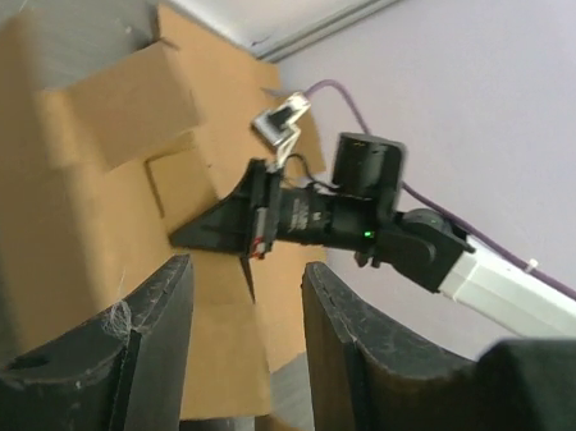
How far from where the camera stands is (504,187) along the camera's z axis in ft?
2.791

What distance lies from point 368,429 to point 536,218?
33.69 inches

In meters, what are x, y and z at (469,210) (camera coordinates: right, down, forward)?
(0.306, -0.009, 0.874)

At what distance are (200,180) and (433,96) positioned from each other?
0.557m

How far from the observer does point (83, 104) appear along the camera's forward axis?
25.0 centimetres

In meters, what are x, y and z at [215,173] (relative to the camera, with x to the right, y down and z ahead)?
(-0.104, -0.060, 0.711)

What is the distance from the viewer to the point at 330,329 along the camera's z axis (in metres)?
0.093

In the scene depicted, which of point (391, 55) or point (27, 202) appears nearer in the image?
point (27, 202)

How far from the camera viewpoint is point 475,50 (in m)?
0.878

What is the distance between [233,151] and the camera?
782mm

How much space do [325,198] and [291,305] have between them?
1.065ft

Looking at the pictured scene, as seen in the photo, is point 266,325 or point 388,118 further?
point 388,118

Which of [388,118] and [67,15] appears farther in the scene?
[388,118]

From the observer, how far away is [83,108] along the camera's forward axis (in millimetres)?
249

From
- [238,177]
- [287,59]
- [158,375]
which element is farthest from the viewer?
[287,59]

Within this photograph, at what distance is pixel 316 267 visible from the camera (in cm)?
13.4

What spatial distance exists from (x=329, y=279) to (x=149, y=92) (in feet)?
0.552

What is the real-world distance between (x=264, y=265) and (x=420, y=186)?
1.116 ft

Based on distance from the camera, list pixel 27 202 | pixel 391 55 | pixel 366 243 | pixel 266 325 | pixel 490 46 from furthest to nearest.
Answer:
pixel 391 55
pixel 490 46
pixel 266 325
pixel 366 243
pixel 27 202

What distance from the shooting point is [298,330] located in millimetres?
786

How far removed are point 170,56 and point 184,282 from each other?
16.8 centimetres

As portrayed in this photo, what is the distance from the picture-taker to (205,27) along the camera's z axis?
2.753 ft

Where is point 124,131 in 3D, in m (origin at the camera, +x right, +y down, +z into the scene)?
(-0.082, -0.043, 0.246)
